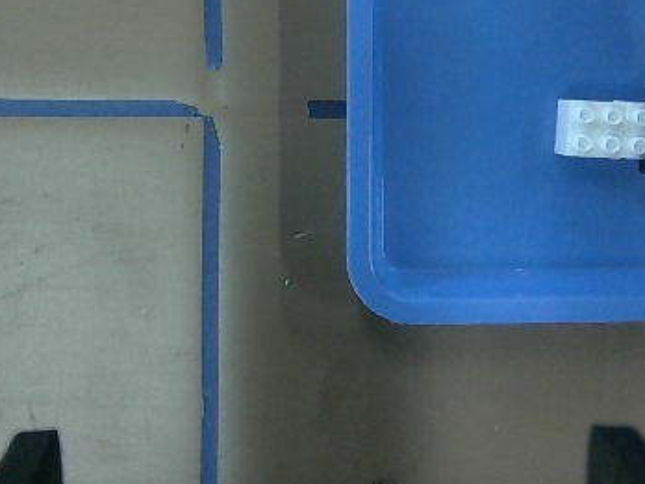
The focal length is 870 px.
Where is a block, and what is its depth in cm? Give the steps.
Position in the image: (619, 127)
Opposite edges: (616, 160), (619, 101)
Apparent size = √((619 - 616)² + (160 - 101)²) = 59 px
Physical size ≈ 3.3 cm
Distance from the camera = focal length · physical size / apparent size = 870 · 3.3 / 59 = 48.7 cm
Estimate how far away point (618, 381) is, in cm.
51.6
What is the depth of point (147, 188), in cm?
49.9
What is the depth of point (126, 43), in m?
0.490
